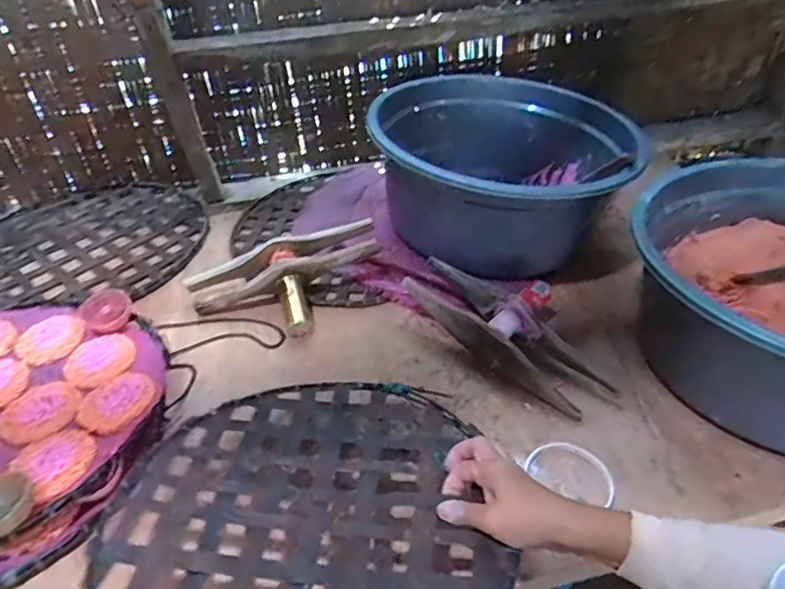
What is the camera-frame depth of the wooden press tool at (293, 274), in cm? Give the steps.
Edges: (193, 308), (374, 226)
Real span across the view ≈ 27.5 cm
Span in the image = √((374 - 193)² + (308 - 226)²) = 199 px
Focal length ≈ 550 px
Depth = focal length × real span / span in the image = 550 × 27.5 / 199 = 76.0 cm
